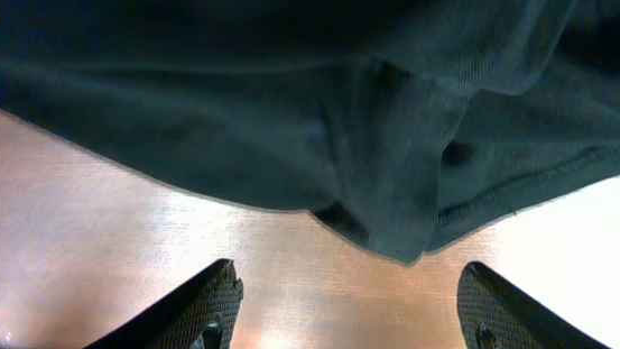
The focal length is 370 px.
Required end-effector translation to the black garment located at [399, 89], in centimetres?
Right: 2.0 centimetres; up: 3.3 centimetres; forward: 6.4 centimetres.
